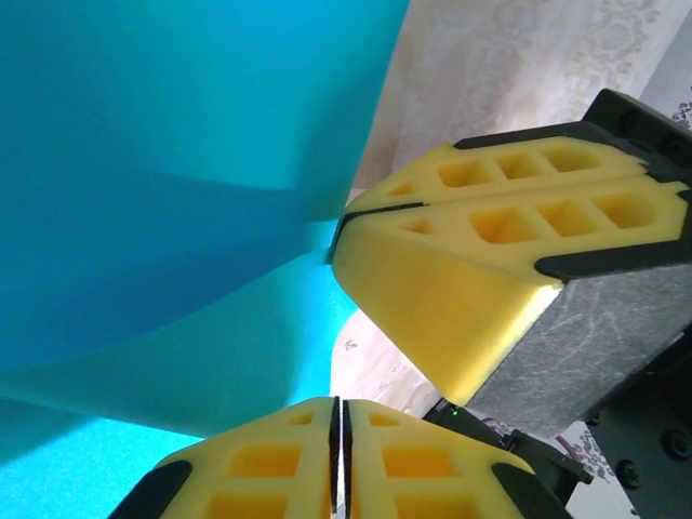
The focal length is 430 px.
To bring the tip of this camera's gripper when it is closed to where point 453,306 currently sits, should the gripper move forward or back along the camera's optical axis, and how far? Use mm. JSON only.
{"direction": "back", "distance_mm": 18}

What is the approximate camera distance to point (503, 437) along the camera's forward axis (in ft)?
1.450

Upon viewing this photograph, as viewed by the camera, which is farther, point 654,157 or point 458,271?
point 654,157

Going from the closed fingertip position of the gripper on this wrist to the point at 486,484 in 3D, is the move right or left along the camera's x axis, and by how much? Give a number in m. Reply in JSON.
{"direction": "right", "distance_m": 0.020}

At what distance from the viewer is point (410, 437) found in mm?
72

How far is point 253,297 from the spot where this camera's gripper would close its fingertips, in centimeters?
3.3

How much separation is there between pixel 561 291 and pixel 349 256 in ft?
0.128

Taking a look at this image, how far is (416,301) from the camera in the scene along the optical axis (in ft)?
0.264

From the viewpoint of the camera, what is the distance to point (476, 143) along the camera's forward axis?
0.335 ft

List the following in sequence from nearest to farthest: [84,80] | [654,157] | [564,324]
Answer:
[84,80], [564,324], [654,157]

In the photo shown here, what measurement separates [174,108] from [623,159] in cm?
9.2

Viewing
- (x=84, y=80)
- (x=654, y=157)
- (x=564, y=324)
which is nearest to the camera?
(x=84, y=80)

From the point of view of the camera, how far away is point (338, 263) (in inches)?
3.51

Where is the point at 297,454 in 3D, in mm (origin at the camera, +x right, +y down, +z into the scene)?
(-7, 32, 71)

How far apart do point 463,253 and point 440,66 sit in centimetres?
6.7

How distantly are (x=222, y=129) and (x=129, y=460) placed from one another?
7.1 centimetres

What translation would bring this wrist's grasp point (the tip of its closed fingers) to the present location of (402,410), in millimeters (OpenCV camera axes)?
(46, 75, 221)

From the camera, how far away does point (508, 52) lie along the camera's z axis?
14.4 cm

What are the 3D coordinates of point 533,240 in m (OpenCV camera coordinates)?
(0.034, -0.004, 0.074)

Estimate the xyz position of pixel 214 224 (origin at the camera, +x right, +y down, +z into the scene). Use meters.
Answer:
(-0.023, -0.007, 0.078)

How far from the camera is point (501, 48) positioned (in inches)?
5.41

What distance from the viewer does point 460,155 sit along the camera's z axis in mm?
98

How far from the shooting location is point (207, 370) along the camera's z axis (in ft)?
0.304

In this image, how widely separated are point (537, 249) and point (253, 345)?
0.067m

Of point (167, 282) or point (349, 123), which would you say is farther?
point (349, 123)
